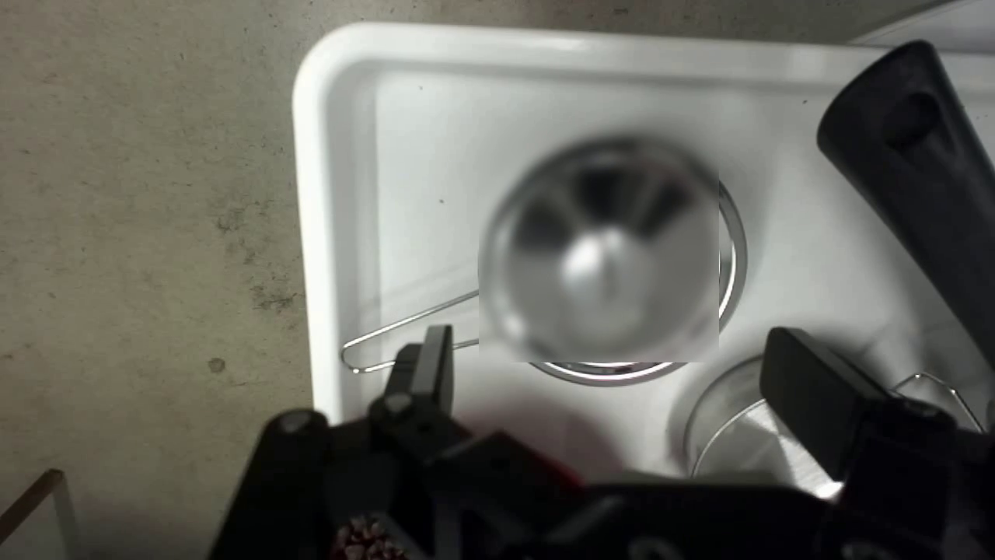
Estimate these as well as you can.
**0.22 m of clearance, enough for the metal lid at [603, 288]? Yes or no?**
yes

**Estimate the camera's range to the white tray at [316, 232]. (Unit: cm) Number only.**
22.4

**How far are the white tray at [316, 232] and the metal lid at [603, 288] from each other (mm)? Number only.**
114

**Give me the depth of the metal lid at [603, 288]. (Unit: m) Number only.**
0.222

